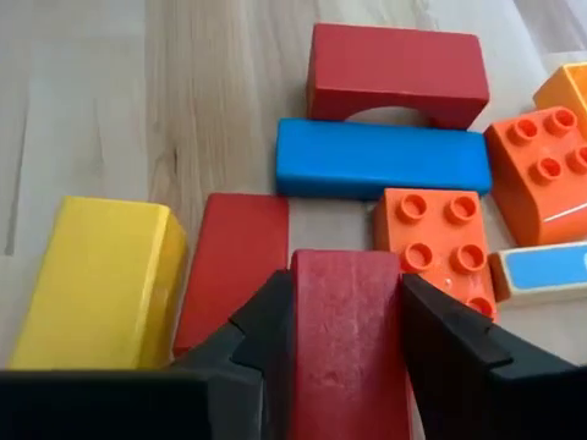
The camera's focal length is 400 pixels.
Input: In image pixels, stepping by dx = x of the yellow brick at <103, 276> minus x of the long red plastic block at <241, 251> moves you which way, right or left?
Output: left
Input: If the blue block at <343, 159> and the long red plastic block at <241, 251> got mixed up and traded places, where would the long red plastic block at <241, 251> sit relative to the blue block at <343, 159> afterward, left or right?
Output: right
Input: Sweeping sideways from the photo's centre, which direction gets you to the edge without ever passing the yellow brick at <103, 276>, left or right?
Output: right
